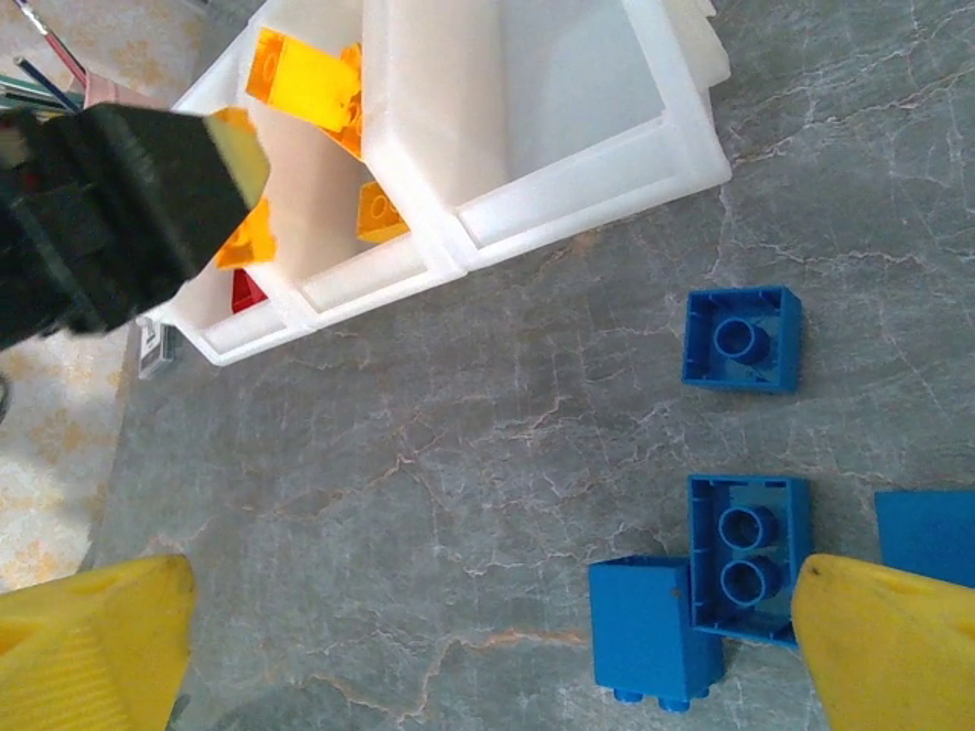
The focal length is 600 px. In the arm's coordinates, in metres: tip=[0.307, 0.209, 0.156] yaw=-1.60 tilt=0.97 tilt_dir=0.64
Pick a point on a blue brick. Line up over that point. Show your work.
Blue brick: pixel (750, 521)
Where the gripper would land: (758, 548)
Error right in the image ~ -0.004 m
Error up in the image ~ 0.008 m
Image right, in the arm's axes = (cos(yaw), sin(yaw)) = (cos(-1.60), sin(-1.60)) = (-0.029, -1.000)
Image up, in the arm's axes = (-sin(yaw), cos(yaw)) = (1.000, -0.029)
Move = error right * image right + error up * image up = -0.004 * (-0.029, -1.000) + 0.008 * (1.000, -0.029) = (0.008, 0.004) m
New position = tip + move = (0.307, 0.209) + (0.008, 0.004) = (0.315, 0.213) m
Length of the move = sqrt(0.008**2 + 0.004**2) = 0.009 m
Already lined up (within 0.02 m)? 0.009 < 0.02, so yes
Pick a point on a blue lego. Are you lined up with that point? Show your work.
Blue lego: pixel (742, 334)
Where the gripper would land: (758, 548)
Error right in the image ~ 0.001 m
Error up in the image ~ 0.068 m
Image right, in the arm's axes = (cos(yaw), sin(yaw)) = (cos(-1.60), sin(-1.60)) = (-0.029, -1.000)
Image up, in the arm's axes = (-sin(yaw), cos(yaw)) = (1.000, -0.029)
Move = error right * image right + error up * image up = 0.001 * (-0.029, -1.000) + 0.068 * (1.000, -0.029) = (0.068, -0.003) m
New position = tip + move = (0.307, 0.209) + (0.068, -0.003) = (0.375, 0.206) m
Length of the move = sqrt(0.068**2 + (-0.003)**2) = 0.068 m
Lined up (within 0.02 m)? 0.068 >= 0.02, so no
